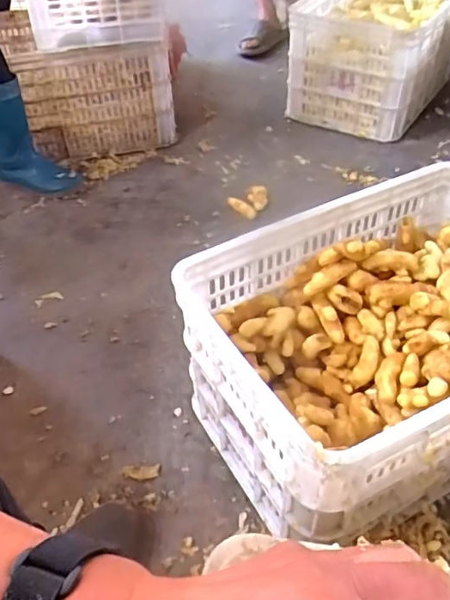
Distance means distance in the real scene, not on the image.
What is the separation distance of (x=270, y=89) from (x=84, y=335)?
1.145m

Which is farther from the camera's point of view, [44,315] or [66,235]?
[66,235]

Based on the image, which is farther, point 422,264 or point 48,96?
point 48,96

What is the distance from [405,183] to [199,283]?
14.15 inches

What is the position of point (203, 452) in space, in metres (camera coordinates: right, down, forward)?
(-0.033, 0.238, 0.853)

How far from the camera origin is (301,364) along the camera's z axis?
0.843 m

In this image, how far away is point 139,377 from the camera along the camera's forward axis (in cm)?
96.6

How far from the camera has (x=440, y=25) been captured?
1393mm

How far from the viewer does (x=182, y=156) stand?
1.478 meters

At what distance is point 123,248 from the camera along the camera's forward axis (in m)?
1.230

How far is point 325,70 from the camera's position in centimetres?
146.6

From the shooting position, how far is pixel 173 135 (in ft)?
4.991

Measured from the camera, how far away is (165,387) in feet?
3.097

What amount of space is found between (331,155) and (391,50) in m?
0.273

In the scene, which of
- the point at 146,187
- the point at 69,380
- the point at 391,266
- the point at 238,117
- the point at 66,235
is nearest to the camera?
the point at 391,266

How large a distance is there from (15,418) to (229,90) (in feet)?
4.228

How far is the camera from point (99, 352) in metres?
1.023

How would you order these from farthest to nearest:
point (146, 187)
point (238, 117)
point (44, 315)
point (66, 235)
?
1. point (238, 117)
2. point (146, 187)
3. point (66, 235)
4. point (44, 315)

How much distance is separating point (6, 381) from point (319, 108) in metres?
1.100

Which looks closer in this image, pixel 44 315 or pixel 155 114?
pixel 44 315

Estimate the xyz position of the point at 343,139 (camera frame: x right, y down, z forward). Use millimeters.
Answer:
(328, -441, 1545)

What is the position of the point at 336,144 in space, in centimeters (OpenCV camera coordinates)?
(30.0, -41.8, 151.0)

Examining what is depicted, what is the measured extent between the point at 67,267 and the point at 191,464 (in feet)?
1.804
